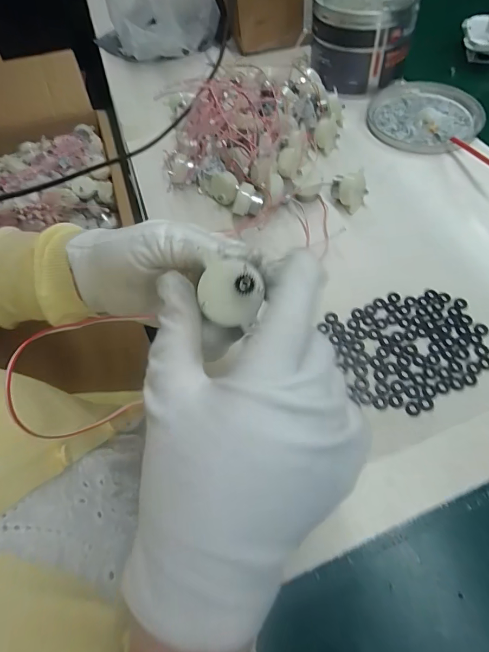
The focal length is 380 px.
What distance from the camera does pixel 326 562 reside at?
0.24m

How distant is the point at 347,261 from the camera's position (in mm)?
347

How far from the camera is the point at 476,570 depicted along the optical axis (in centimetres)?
23.5

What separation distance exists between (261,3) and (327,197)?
371 millimetres

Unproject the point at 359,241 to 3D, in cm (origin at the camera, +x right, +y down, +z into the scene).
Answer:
(11.4, -8.8, 36.1)

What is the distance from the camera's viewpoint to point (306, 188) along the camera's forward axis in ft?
1.17

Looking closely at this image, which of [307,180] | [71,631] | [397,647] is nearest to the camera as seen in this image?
[71,631]

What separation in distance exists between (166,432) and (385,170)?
1.215 ft

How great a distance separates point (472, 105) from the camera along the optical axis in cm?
41.6

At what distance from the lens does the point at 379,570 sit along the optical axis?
0.787 ft

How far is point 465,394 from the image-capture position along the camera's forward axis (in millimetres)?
276

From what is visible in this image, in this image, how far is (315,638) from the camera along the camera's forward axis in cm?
22.8

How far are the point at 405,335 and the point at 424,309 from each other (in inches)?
1.23

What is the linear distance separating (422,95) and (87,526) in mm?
560

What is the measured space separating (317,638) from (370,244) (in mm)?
289

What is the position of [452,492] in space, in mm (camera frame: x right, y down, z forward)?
(130, 98, 251)

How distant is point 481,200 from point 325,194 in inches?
6.32

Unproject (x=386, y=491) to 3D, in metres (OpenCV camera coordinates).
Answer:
(0.090, 0.099, 0.257)

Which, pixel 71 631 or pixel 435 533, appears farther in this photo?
pixel 435 533

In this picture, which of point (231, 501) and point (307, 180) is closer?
point (231, 501)

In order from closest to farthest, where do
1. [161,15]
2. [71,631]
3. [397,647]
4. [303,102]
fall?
[71,631] → [397,647] → [303,102] → [161,15]

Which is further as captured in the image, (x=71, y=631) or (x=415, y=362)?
(x=415, y=362)

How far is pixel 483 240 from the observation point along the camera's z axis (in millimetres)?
344
